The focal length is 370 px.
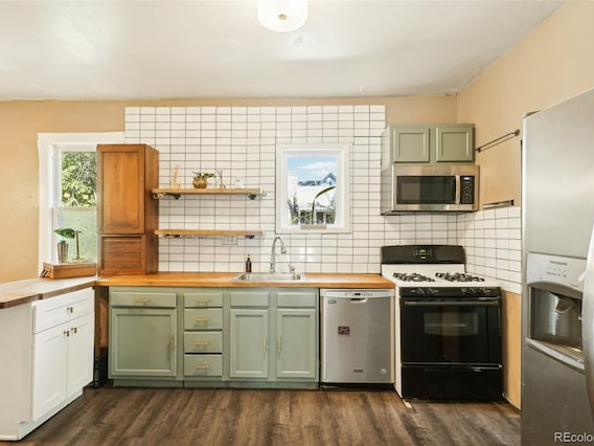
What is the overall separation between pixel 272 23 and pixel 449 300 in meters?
2.25

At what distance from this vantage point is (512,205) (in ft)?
8.95

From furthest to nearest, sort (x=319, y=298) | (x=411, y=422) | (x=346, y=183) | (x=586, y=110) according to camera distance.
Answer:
(x=346, y=183)
(x=319, y=298)
(x=411, y=422)
(x=586, y=110)

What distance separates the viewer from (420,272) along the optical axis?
11.5 ft

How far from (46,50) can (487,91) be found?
3.45 m

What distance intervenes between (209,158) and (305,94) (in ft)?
3.70

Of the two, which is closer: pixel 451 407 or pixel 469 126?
pixel 451 407

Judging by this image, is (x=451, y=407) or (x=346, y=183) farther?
(x=346, y=183)

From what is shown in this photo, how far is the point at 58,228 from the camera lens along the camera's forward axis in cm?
370

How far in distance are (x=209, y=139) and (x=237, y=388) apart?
2.30m

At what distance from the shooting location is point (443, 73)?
3193 millimetres

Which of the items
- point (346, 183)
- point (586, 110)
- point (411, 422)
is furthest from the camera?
point (346, 183)

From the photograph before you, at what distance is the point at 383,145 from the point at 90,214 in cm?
300

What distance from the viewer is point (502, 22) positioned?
2.41 meters

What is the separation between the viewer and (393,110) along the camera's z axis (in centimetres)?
367

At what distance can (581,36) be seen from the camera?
208cm

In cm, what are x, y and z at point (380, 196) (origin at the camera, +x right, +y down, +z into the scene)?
(81, -26, 365)

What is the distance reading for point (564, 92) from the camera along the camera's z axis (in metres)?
2.21

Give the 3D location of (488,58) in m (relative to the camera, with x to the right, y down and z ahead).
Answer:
(1.49, -1.28, 2.93)

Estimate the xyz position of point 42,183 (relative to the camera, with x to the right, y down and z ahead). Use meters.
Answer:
(-2.54, -0.39, 3.64)

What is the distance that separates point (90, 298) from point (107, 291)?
0.21m

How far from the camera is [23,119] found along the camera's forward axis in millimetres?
3674

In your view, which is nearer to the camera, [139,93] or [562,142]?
[562,142]
